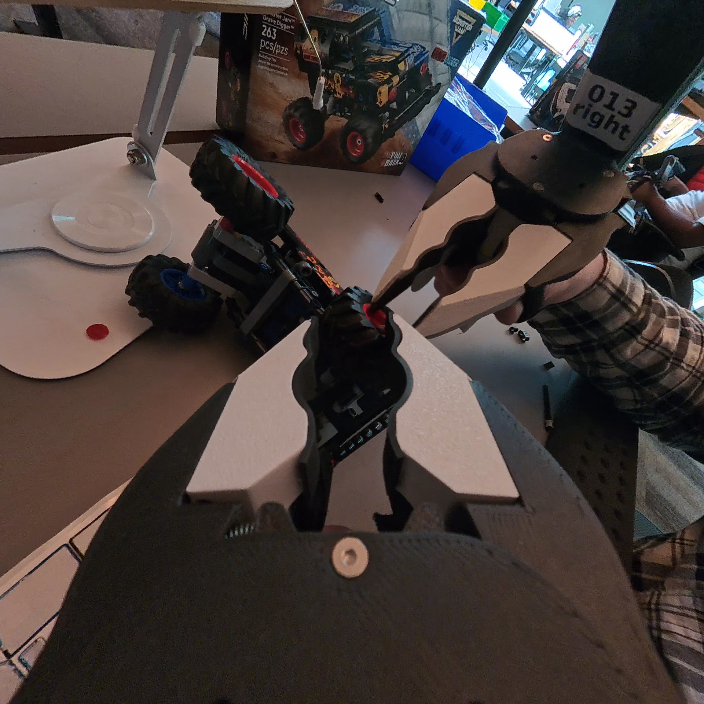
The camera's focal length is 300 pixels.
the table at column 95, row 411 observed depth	18 centimeters
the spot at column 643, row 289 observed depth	26 centimeters
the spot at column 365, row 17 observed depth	28 centimeters
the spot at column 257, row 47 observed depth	27 centimeters
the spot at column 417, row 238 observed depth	16 centimeters
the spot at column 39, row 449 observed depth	16 centimeters
